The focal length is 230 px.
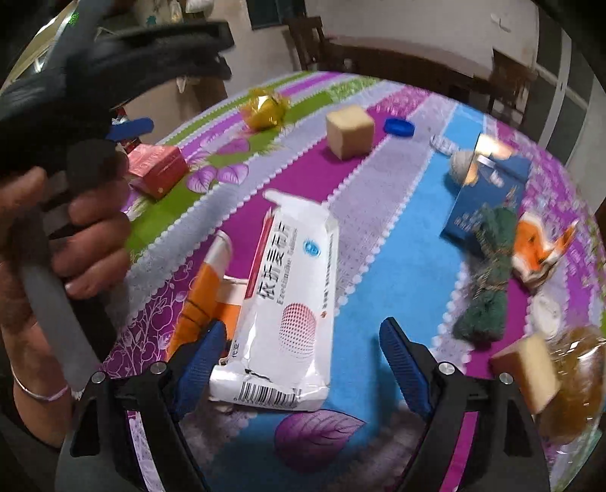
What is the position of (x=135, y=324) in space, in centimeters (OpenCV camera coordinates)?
(-13.5, 5.3, 14.7)

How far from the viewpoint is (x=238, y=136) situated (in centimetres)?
28.0

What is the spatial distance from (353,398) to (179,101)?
1.750m

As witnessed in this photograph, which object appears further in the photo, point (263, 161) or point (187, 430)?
point (263, 161)

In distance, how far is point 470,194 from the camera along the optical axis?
136mm

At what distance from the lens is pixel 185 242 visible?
18.5cm

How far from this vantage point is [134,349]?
0.445ft

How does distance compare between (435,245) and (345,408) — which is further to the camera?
(435,245)

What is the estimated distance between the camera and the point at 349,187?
0.197m

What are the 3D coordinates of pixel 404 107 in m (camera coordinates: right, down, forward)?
(0.168, -0.248, 0.298)

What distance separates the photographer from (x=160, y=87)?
96.0 centimetres

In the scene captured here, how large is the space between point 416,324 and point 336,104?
13.47 inches

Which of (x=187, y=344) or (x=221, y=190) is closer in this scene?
(x=187, y=344)

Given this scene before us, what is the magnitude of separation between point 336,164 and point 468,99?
1.984m

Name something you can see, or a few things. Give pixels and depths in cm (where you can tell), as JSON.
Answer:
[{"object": "orange box", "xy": [204, 294]}, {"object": "white box", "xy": [287, 302]}, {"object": "blue carton", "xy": [492, 196], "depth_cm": 12.6}]

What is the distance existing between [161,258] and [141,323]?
0.200 feet

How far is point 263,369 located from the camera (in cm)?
10.1

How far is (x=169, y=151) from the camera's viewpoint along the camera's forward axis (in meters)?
0.213
